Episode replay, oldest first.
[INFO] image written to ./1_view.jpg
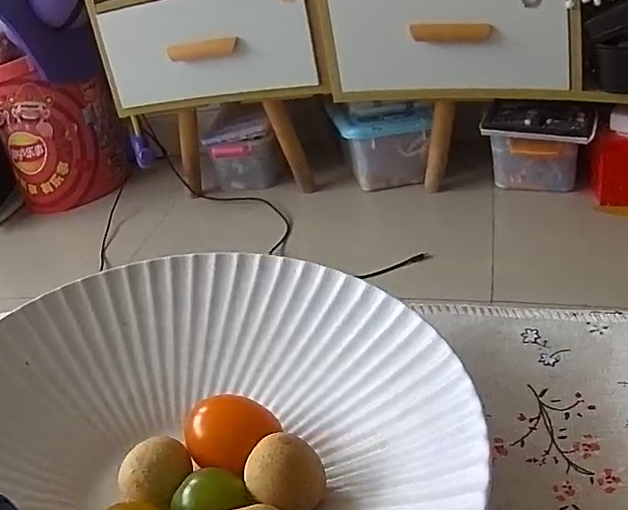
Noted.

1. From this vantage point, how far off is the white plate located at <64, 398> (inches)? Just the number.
9.7
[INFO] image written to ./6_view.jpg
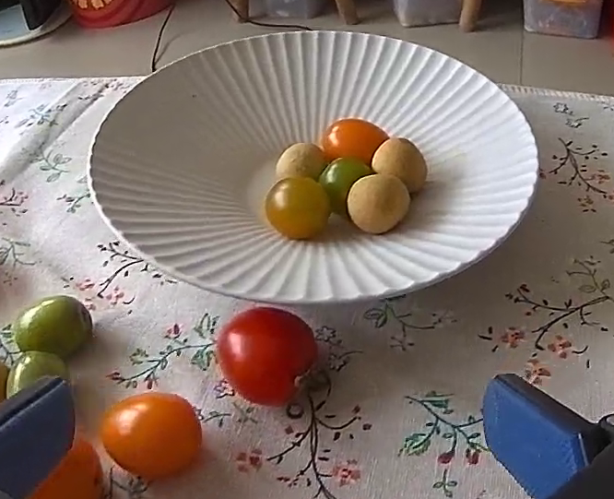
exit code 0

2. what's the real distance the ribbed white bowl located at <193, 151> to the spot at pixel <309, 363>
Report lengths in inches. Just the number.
5.6
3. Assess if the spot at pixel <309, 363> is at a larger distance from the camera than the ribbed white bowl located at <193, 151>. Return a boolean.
False
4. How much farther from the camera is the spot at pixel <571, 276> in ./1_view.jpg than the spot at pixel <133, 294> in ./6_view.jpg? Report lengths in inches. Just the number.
22.4
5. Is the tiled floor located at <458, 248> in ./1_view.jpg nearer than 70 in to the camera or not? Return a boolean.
True
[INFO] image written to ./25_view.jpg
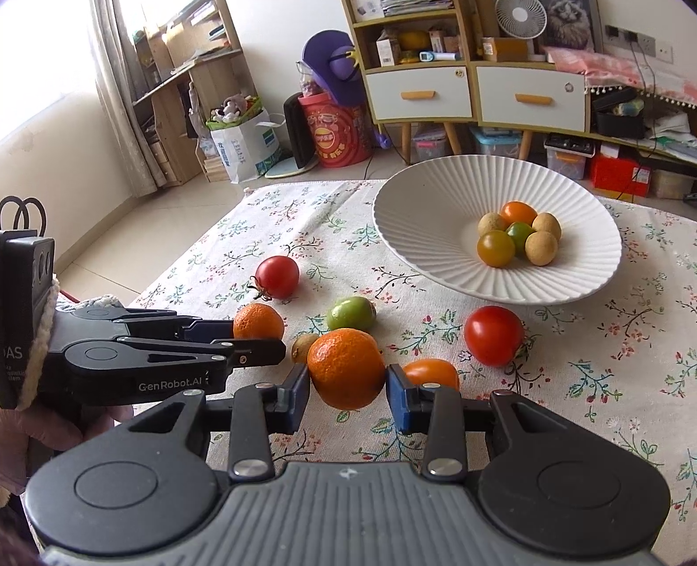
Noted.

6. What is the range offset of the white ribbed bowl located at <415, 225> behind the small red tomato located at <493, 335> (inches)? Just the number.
3.4
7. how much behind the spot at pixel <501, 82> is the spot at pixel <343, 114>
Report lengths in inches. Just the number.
16.1
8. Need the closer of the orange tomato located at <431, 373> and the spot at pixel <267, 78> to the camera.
orange tomato located at <431, 373>
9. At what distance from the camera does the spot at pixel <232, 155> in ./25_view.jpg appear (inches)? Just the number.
57.5
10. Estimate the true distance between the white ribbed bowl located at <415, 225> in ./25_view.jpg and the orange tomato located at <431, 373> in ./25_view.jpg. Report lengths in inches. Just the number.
5.3
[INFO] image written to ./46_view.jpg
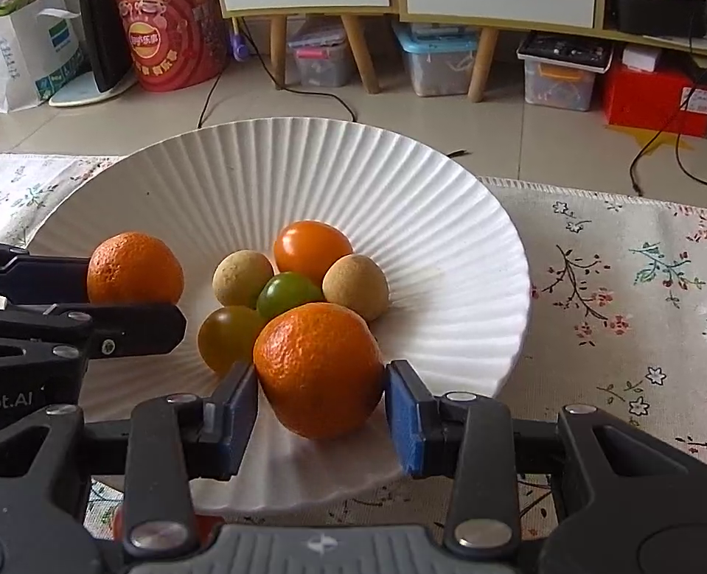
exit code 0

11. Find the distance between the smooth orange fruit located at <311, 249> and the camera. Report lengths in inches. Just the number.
8.8
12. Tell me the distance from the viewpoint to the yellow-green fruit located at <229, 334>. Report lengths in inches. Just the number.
7.6
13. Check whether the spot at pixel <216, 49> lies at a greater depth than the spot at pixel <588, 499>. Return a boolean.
True
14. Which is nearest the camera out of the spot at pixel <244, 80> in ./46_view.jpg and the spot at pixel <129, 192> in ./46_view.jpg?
spot at pixel <129, 192> in ./46_view.jpg
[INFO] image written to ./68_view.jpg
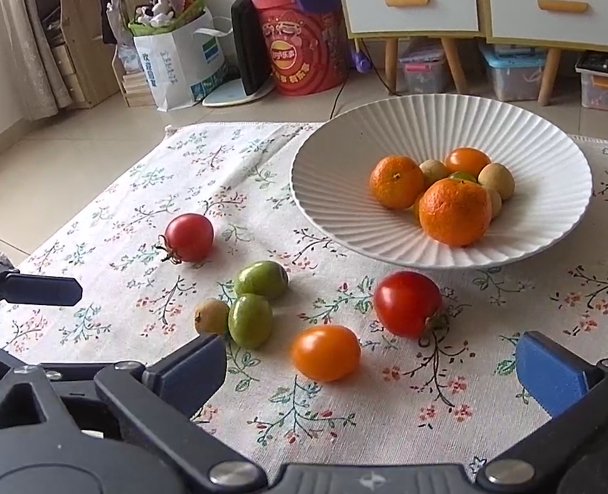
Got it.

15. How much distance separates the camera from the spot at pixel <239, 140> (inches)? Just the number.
20.1
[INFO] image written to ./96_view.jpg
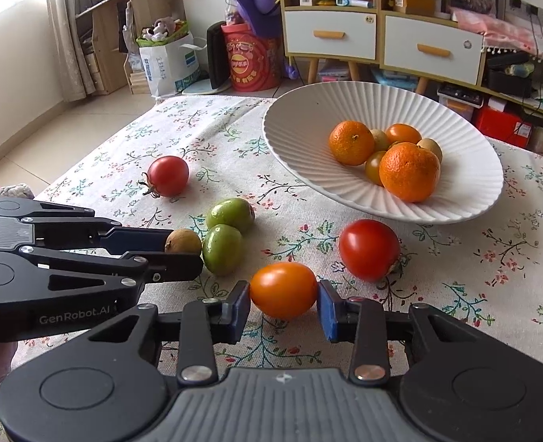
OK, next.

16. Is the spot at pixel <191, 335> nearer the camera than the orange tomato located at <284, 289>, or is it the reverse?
spot at pixel <191, 335>
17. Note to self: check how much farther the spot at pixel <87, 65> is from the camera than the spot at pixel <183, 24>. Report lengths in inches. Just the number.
12.9
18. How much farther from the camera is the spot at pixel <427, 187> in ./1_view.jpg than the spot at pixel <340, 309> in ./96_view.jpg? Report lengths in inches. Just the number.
40.6
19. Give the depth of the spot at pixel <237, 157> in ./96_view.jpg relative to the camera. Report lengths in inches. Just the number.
11.5
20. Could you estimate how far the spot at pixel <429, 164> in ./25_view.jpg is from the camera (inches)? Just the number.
12.1
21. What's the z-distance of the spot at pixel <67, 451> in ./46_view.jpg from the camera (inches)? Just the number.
2.9
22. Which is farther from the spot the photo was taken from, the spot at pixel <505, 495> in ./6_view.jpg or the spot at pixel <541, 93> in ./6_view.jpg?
spot at pixel <541, 93> in ./6_view.jpg
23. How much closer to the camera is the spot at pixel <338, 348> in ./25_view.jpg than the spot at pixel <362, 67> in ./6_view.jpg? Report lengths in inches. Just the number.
9.7
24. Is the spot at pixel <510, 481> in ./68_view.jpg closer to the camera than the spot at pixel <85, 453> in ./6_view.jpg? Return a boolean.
True
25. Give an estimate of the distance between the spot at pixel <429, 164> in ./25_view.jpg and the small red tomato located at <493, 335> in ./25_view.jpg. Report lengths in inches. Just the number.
7.8
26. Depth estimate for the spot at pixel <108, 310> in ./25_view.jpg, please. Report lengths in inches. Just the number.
7.6
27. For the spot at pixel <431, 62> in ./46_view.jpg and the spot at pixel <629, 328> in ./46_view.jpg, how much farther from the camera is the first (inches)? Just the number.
32.2
